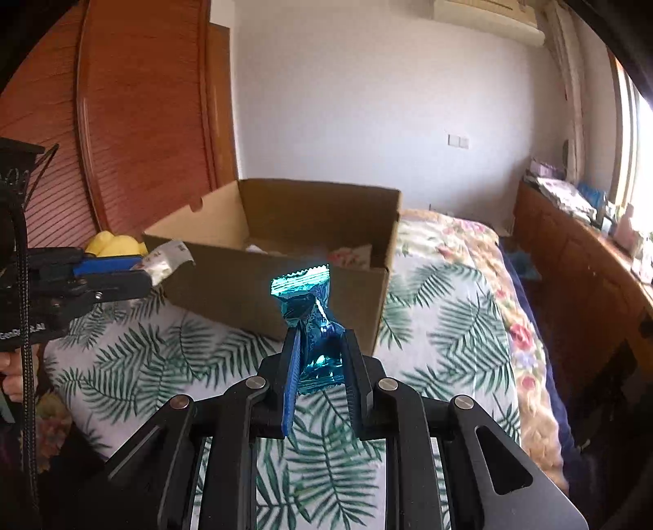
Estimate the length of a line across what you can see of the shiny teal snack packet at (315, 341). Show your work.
Physical span ≈ 6.2 cm
Edges: (297, 271), (327, 387)
Span in the image = √((327 − 297)² + (387 − 271)²) = 120 px
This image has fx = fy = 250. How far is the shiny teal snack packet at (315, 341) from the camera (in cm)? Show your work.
Distance from the camera = focal length × physical span / span in the image = 250 × 6.2 / 120 = 12.9 cm
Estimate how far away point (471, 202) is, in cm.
175.2
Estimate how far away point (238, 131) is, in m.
2.044
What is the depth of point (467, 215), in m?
1.827
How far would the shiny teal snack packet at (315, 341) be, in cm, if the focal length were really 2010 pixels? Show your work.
Distance from the camera = focal length × physical span / span in the image = 2010 × 6.2 / 120 = 103.8 cm
